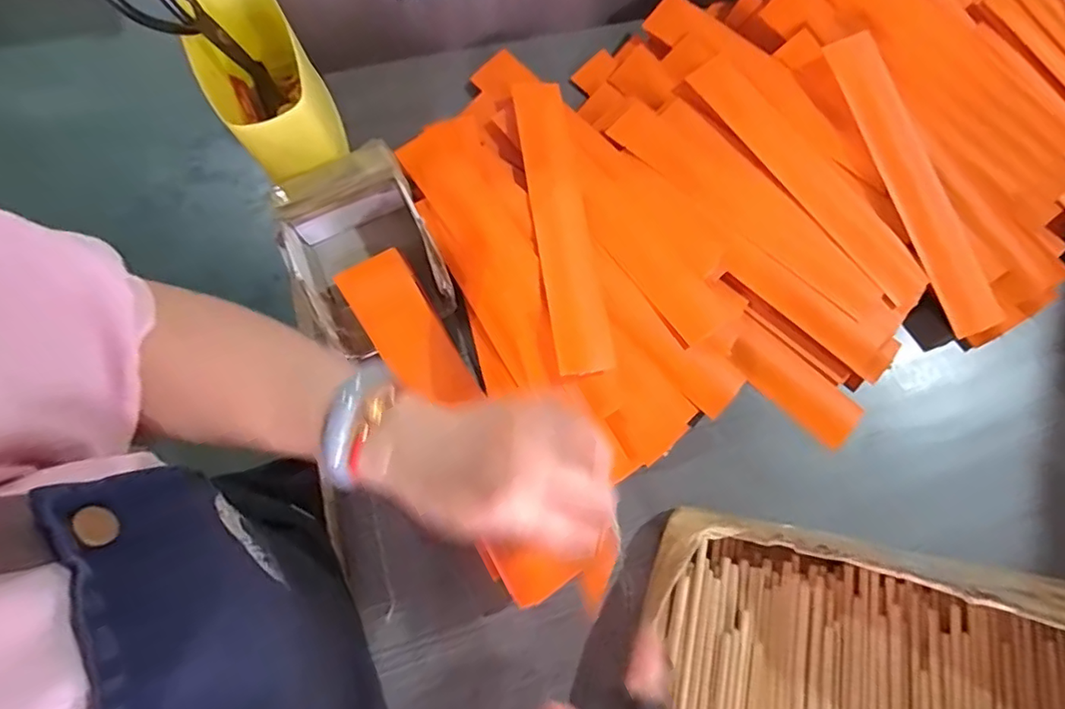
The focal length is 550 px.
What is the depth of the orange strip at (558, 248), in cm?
47.2
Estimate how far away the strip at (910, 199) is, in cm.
48.1
